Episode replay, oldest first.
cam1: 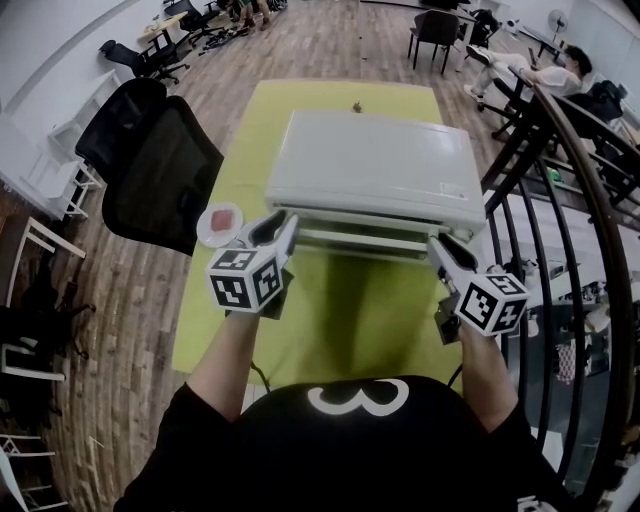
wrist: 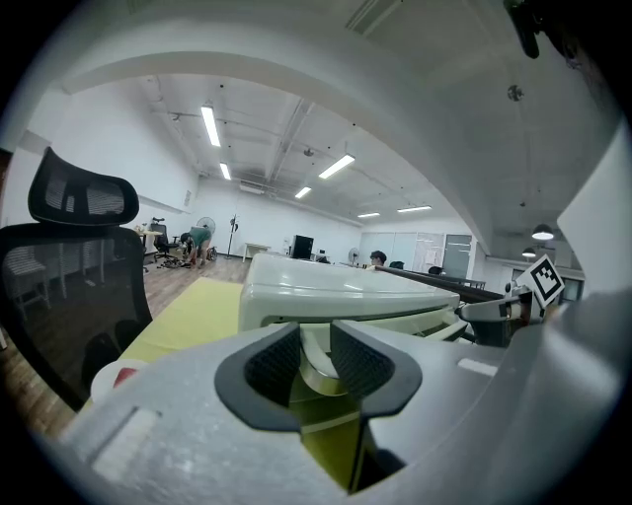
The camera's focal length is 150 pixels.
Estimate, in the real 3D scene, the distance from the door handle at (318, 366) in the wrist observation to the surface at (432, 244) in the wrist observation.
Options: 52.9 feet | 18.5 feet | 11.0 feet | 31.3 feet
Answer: 18.5 feet
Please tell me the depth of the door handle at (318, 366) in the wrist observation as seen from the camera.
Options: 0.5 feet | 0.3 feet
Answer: 0.3 feet
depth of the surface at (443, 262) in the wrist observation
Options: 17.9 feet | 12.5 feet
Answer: 12.5 feet
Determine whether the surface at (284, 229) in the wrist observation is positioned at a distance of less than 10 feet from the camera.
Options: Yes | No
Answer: No
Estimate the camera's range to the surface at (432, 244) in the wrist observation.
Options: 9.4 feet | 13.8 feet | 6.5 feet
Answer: 13.8 feet
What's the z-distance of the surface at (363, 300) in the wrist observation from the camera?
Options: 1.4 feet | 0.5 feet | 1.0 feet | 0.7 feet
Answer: 0.5 feet
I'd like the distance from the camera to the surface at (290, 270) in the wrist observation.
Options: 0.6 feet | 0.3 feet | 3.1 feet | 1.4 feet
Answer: 0.6 feet
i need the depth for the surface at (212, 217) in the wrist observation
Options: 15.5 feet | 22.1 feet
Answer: 15.5 feet
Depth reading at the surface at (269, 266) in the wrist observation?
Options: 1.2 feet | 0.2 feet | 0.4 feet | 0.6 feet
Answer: 0.6 feet
